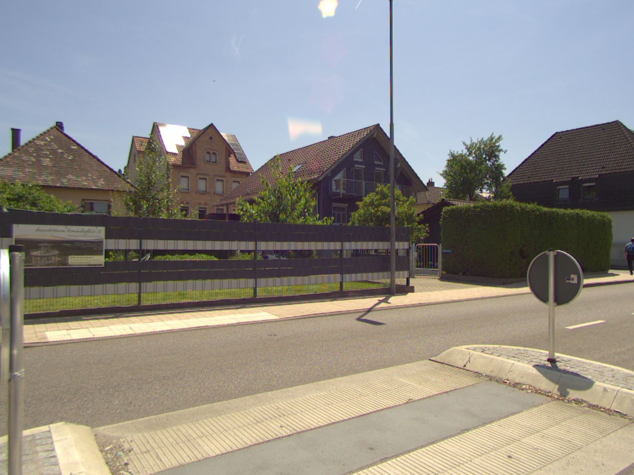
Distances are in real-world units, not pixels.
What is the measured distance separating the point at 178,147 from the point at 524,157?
112 ft

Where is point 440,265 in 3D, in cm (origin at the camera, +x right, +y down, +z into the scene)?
(488, 108, 1777)

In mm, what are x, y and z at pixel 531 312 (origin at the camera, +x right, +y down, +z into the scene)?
(4457, 1494, 9388)

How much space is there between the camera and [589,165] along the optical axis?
35619 millimetres

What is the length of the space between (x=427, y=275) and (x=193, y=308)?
11.2 m

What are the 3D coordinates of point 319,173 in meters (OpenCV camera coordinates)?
(0.13, -3.79, 27.18)

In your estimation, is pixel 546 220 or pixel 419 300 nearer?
pixel 419 300

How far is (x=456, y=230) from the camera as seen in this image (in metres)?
17.2

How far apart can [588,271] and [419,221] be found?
8.03 metres

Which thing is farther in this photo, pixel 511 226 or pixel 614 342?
pixel 511 226

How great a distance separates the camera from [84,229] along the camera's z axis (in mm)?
7761

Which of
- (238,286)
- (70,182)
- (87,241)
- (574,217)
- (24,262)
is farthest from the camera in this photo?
(70,182)

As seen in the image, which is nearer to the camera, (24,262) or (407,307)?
(24,262)

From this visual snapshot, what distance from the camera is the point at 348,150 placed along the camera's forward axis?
29.5 metres

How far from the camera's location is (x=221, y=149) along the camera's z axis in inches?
1924

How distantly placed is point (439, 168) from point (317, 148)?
8.70 m

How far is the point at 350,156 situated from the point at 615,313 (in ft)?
71.6

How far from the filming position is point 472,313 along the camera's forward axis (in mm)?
9033

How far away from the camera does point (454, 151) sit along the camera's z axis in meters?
28.0

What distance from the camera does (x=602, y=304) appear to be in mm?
10710

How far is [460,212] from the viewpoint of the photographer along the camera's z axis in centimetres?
1713

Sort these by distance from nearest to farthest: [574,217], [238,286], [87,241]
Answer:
[87,241], [238,286], [574,217]

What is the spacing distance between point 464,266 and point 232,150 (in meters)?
37.4
